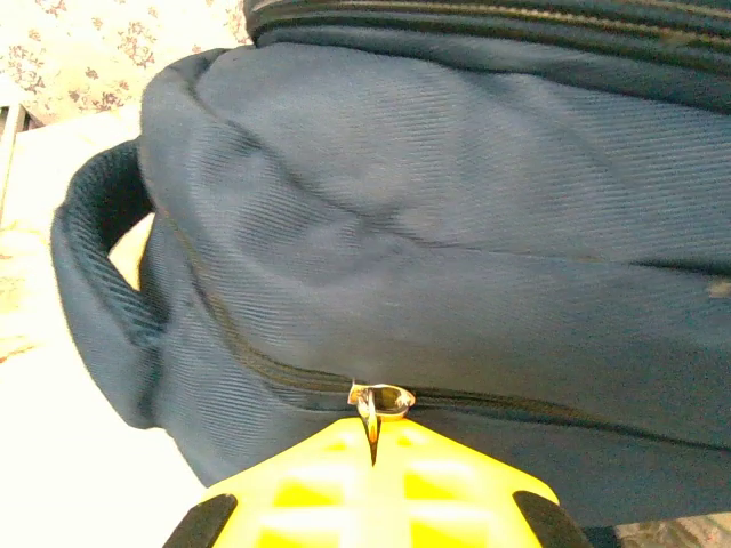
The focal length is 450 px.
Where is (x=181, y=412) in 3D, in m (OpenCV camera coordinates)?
(-0.047, 0.035, 0.111)

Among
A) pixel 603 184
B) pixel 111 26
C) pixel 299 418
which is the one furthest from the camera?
pixel 111 26

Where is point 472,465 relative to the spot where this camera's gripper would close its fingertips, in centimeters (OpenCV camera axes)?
(1.6, -0.5, -2.2)

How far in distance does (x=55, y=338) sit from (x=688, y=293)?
31.9 centimetres

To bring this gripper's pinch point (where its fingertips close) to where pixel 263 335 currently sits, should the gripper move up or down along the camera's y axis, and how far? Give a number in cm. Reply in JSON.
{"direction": "up", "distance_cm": 2.3}

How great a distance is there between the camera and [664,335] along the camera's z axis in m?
0.08

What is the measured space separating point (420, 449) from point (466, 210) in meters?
0.04

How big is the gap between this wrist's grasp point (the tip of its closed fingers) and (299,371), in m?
0.02

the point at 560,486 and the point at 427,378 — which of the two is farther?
the point at 560,486

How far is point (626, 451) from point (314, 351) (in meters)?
0.08

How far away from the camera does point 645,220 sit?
0.07 metres

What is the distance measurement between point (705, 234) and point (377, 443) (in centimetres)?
6.5

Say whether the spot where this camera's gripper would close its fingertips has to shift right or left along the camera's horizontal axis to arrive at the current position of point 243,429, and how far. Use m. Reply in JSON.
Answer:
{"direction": "left", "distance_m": 0.030}

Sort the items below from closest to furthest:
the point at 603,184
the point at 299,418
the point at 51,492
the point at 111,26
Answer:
the point at 603,184
the point at 299,418
the point at 51,492
the point at 111,26

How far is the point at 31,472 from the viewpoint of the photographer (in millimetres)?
220

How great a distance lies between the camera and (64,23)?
44.7 cm

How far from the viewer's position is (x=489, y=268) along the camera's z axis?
0.08 m

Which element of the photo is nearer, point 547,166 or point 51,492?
point 547,166

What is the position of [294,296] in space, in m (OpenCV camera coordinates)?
(-0.014, 0.004, 0.085)

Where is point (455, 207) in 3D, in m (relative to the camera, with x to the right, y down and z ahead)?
(0.015, -0.012, 0.079)

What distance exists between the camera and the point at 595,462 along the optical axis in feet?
0.34

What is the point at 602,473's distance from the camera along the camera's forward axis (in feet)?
0.35

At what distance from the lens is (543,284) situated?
7.7 centimetres

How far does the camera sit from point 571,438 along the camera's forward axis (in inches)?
3.93

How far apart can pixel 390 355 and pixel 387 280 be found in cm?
1.5

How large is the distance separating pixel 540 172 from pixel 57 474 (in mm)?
259
